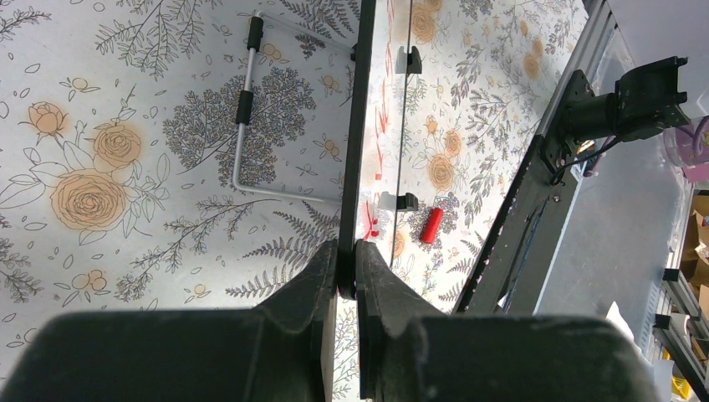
How big is the gap between the gripper tips and the red marker?
[1] 55.1cm
[2] 24.7cm
[3] 36.9cm
2

